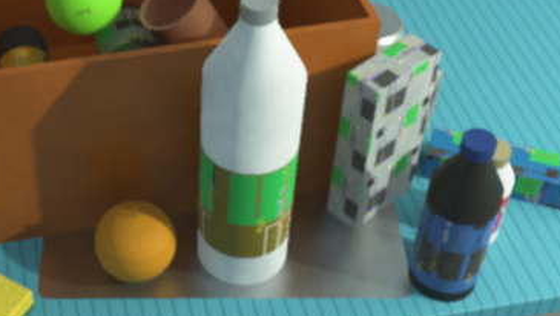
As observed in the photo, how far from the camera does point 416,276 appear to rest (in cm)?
104.5

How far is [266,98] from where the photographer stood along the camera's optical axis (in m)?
0.875

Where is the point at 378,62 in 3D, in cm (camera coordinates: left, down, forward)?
(-9.0, -8.9, 100.0)

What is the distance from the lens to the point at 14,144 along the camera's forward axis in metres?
0.965

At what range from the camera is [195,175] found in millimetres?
1064

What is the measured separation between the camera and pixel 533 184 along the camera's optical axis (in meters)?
1.128

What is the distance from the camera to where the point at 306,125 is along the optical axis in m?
1.058

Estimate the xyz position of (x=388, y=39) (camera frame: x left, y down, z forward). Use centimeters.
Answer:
(-11.5, -12.7, 115.1)

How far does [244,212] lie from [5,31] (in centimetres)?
41.2

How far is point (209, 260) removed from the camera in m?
1.035

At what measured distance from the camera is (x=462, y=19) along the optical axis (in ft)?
4.473

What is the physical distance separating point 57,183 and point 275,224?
0.214 m

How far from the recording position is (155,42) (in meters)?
1.114

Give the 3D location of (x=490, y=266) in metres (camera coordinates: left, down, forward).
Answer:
(-0.206, 0.106, 1.083)
